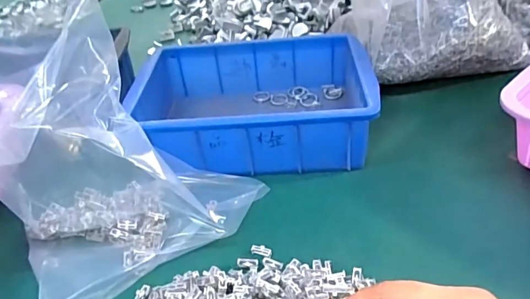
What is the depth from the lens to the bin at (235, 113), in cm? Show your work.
Opposite edges: (123, 105), (380, 92)
Physical size across the view: about 27.9 cm
Size in pixels = sqrt((380 - 123)^2 + (105 - 92)^2) = 257 px
Focal length: about 440 px
Distance = focal length * physical size / size in pixels = 440 * 27.9 / 257 = 47.8 cm
